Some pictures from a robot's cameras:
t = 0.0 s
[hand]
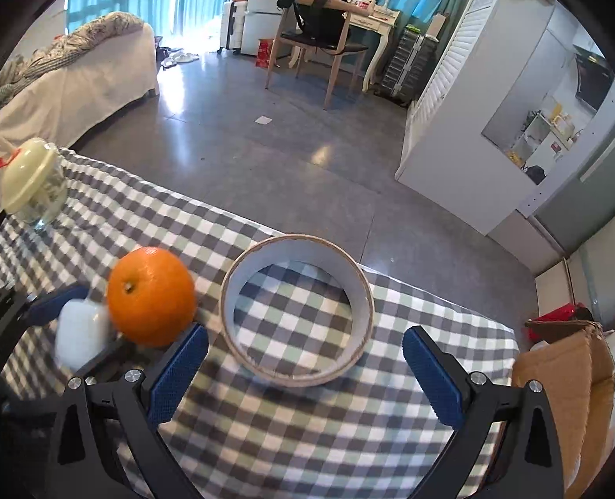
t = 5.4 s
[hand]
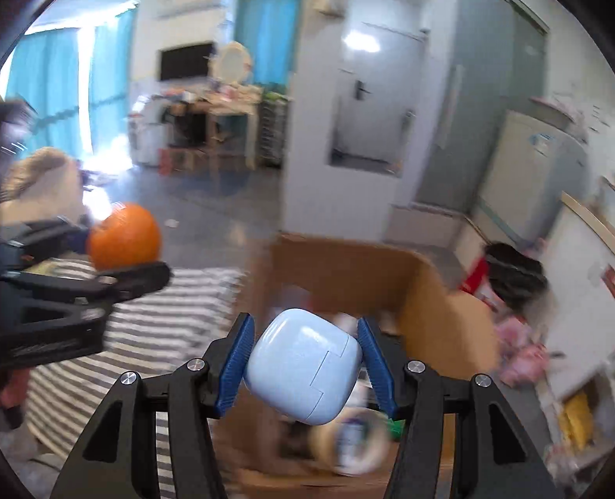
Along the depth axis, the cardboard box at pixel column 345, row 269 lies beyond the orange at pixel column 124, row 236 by 9.9 inches.
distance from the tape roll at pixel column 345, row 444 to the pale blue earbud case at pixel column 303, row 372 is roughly 8.8 inches
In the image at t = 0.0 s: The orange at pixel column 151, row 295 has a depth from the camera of 3.7 inches.
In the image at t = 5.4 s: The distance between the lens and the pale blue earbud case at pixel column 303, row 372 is 3.2 inches.
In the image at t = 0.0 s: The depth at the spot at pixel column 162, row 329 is 3.8 inches.
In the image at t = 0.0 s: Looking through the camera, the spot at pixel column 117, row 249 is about 5.4 inches away.
